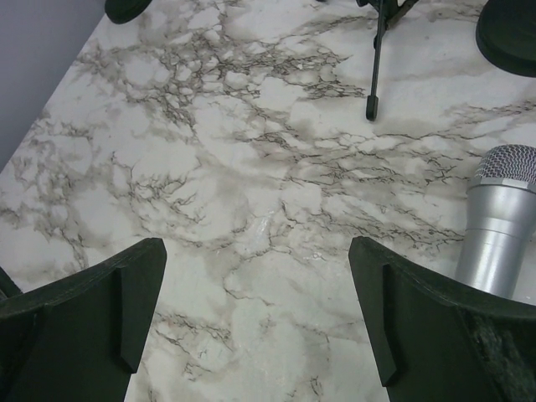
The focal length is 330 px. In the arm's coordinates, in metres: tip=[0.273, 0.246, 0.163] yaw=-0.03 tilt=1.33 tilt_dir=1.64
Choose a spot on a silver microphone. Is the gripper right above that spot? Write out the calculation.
Silver microphone: at (501, 190)
Where the gripper would land: (333, 294)
Error right in the picture: about 0.125 m
Error up in the picture: about 0.048 m
Picture right, in the arm's axes = (cos(yaw), sin(yaw)) = (cos(-0.03), sin(-0.03)) = (1.000, -0.030)
Picture up, in the arm's axes = (-sin(yaw), cos(yaw)) = (0.030, 1.000)
Move = error right * picture right + error up * picture up = 0.125 * (1.000, -0.030) + 0.048 * (0.030, 1.000) = (0.126, 0.044) m
Target = tip + move = (0.273, 0.246) + (0.126, 0.044) = (0.399, 0.290) m
Length of the move = sqrt(0.126^2 + 0.044^2) = 0.133 m
Lined up (within 0.02 m)? 0.133 >= 0.02, so no
